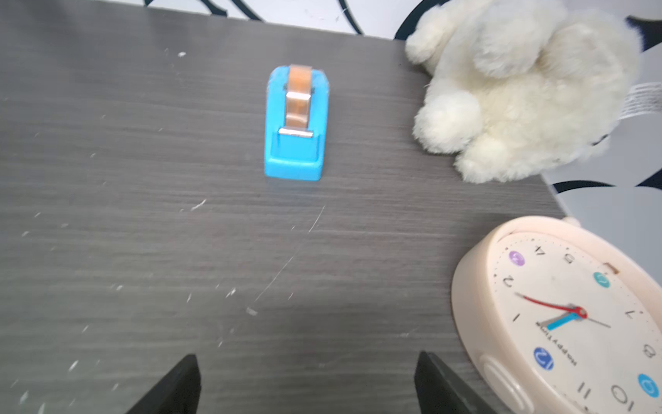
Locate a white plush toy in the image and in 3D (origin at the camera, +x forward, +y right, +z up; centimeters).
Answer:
(519, 84), at (21.6, 14.7, 8.8)

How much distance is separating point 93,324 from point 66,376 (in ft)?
0.08

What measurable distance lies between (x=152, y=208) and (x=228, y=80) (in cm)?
17.3

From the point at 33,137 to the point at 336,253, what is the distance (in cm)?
26.8

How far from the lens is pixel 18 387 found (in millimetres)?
118

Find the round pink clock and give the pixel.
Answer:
[575, 324]

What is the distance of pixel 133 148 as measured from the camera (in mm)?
215

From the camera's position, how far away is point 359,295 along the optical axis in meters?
0.18

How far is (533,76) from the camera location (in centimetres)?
21.2

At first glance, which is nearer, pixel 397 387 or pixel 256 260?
pixel 397 387

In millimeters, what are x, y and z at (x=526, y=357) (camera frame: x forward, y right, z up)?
(139, 102, -74)

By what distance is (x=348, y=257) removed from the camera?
0.630ft

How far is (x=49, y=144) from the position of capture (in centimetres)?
20.3

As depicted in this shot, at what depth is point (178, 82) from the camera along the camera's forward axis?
277 millimetres

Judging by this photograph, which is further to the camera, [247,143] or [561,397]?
[247,143]

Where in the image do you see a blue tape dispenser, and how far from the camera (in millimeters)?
(296, 124), 219 millimeters

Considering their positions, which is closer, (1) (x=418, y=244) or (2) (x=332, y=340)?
(2) (x=332, y=340)

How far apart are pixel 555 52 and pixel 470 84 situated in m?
0.06

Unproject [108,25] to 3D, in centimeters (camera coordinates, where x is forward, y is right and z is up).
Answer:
(32.9, -29.2, 22.1)

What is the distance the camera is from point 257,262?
177 mm
